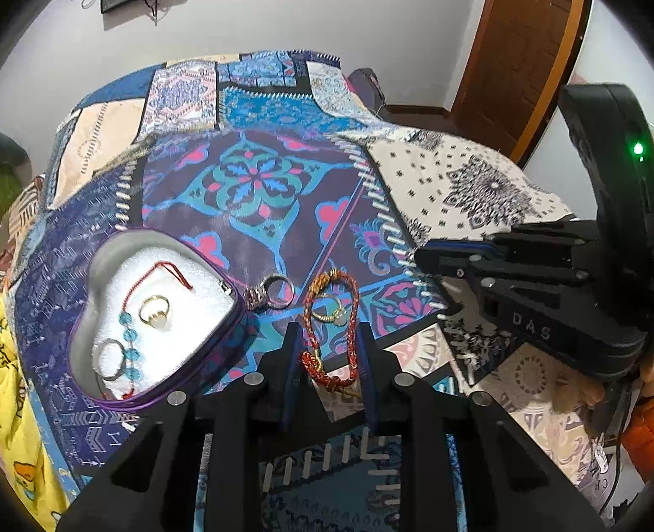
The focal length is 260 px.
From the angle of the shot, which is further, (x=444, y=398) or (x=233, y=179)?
(x=233, y=179)

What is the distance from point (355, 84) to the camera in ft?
3.946

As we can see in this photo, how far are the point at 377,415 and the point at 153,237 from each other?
0.143 m

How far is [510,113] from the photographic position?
116.8 cm

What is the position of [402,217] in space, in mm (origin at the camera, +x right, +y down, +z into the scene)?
(62, -40, 204)

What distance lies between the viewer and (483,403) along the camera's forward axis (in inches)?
2.35

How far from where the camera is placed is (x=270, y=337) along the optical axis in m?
0.138

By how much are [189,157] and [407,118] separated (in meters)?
1.882

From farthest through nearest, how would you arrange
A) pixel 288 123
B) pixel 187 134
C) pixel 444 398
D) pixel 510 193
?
pixel 288 123, pixel 187 134, pixel 510 193, pixel 444 398

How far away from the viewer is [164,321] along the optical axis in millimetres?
107

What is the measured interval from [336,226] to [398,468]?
0.520 ft

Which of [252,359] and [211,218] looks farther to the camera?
[211,218]

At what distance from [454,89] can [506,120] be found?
0.570 metres

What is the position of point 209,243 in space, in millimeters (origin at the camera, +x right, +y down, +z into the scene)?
(-78, -15, 158)

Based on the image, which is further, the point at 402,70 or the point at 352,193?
the point at 402,70

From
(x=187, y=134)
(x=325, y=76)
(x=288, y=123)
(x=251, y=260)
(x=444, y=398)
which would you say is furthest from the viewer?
(x=325, y=76)

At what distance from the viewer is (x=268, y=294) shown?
151mm

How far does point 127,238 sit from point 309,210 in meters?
0.125

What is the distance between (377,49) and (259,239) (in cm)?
167.9

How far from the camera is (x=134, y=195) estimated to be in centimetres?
15.8

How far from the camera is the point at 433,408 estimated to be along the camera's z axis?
2.38 inches

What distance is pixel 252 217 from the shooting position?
0.168 m

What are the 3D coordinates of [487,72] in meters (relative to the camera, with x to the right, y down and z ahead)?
(1.144, -1.384, 1.170)
